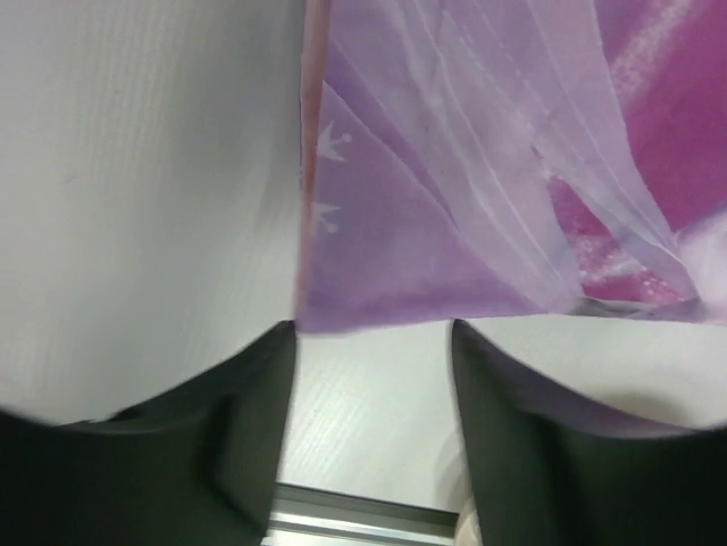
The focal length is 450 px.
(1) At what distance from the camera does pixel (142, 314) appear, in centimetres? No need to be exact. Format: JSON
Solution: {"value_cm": 22}
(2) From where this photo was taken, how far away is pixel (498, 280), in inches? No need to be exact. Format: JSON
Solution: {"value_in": 9}
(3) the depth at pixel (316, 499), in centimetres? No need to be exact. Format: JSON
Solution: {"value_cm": 31}
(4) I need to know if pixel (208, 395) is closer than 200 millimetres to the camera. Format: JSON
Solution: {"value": true}
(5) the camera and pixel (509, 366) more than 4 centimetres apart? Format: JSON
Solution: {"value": true}
